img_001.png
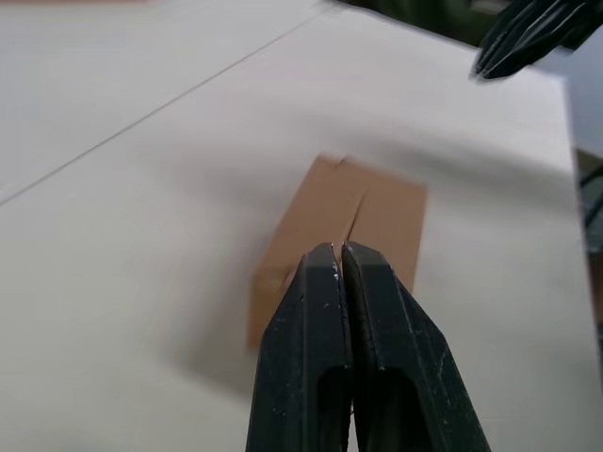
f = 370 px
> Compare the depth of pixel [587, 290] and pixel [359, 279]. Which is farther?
Pixel [587, 290]
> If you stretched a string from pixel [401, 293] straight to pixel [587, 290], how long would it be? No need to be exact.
30 centimetres
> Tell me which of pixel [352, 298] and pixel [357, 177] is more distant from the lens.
Pixel [357, 177]
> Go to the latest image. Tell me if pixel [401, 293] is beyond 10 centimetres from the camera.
Nope
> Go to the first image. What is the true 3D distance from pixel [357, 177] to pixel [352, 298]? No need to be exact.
14 centimetres
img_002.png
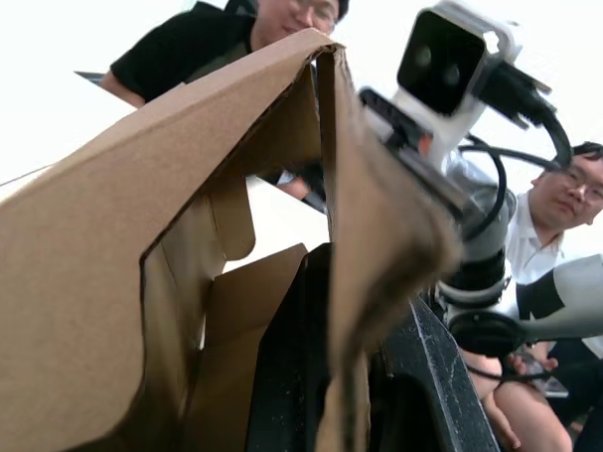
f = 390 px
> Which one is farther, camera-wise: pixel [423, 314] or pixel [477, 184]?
Pixel [477, 184]
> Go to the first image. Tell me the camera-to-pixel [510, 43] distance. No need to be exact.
17 centimetres
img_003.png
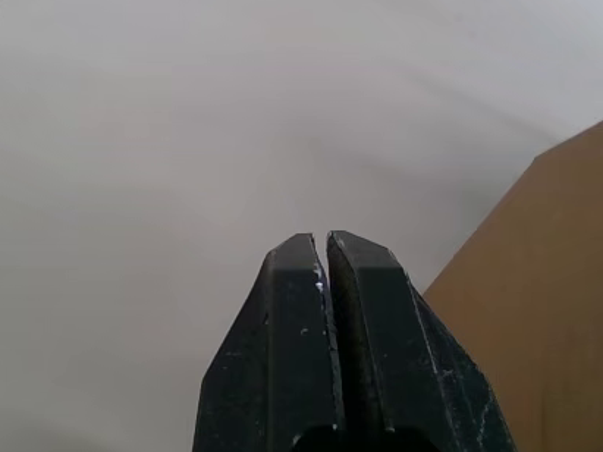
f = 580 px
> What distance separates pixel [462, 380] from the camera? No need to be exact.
6 centimetres
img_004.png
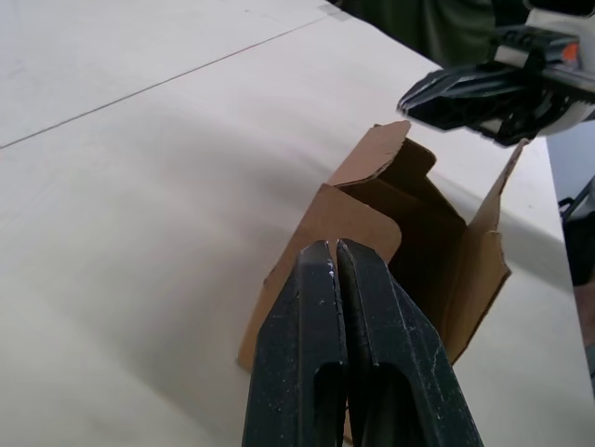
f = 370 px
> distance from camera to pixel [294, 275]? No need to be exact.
8 centimetres
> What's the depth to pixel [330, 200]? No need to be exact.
13 centimetres
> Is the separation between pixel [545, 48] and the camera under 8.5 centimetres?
Nope
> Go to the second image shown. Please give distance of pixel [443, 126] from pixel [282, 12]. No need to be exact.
79 centimetres
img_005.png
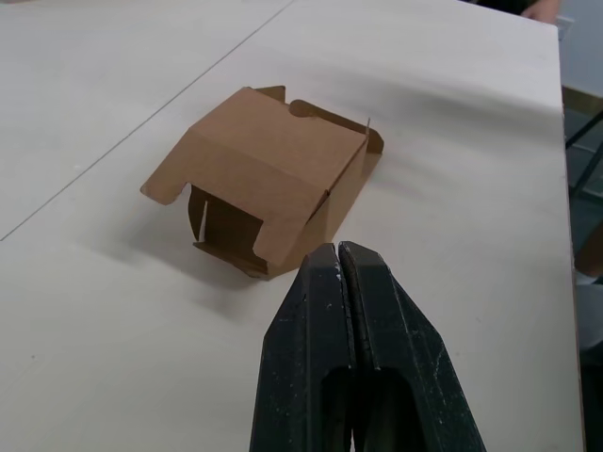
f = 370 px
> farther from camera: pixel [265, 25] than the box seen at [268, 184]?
Yep
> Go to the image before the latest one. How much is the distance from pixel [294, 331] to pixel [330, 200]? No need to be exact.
7 centimetres
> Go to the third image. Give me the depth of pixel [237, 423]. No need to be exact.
6 centimetres
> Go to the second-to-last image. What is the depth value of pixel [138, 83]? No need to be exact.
30 centimetres
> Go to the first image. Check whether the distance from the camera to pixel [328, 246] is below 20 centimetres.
Yep
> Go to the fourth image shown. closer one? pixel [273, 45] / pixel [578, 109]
Pixel [578, 109]
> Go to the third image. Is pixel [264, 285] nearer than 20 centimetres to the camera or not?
Yep
